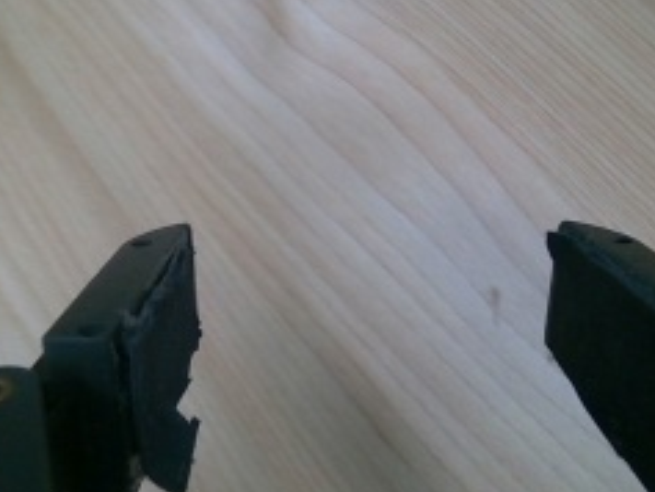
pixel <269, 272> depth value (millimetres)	162
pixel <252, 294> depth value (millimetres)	160
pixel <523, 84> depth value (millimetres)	186
